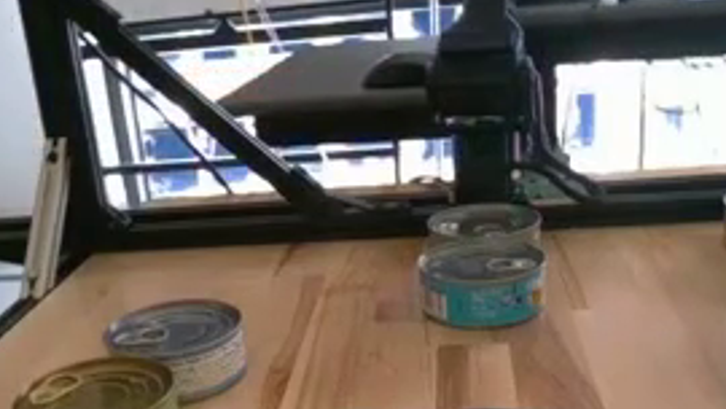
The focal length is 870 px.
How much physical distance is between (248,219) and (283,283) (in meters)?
0.140

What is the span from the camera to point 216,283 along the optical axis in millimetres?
689

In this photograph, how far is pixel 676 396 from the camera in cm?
46.6

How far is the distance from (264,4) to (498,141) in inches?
107.73

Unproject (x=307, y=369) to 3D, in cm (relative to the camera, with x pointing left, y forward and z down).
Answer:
(3.4, 53.0, 10.2)

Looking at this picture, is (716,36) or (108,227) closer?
(108,227)

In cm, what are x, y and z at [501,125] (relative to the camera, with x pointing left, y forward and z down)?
(-11.0, 72.8, -6.2)

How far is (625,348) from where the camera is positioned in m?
0.523

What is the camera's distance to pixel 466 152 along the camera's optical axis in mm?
737

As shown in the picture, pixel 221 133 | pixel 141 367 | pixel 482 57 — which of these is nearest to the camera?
pixel 141 367

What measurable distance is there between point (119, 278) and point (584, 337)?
38.6 centimetres

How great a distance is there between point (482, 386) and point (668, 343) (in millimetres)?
121

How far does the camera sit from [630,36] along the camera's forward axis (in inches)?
40.50

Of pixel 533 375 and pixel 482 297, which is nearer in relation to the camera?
pixel 533 375

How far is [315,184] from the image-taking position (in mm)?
777

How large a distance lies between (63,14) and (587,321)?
496mm

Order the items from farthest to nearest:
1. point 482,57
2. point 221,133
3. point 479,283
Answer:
1. point 221,133
2. point 482,57
3. point 479,283

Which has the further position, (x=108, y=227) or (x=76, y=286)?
(x=108, y=227)

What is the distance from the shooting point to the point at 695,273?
632mm

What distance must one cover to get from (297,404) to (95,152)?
405 mm

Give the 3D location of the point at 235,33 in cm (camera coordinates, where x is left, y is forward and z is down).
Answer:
(48.7, 336.9, -63.4)

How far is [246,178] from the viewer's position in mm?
881

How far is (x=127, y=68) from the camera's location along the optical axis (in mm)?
763
